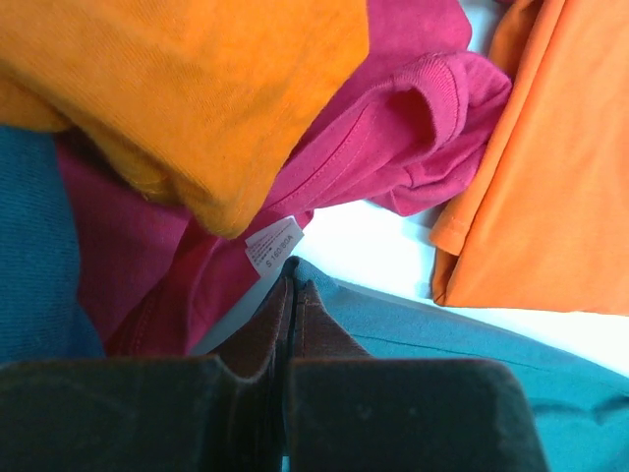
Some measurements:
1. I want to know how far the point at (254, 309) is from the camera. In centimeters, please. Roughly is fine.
about 18 centimeters
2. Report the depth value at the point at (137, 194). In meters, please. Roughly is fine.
about 0.12 meters
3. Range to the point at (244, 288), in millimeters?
about 177 millimeters
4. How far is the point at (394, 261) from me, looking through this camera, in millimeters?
about 210 millimeters
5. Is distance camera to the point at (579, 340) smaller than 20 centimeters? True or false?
false
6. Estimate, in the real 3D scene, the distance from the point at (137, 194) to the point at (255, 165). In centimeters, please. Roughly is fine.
about 4 centimeters
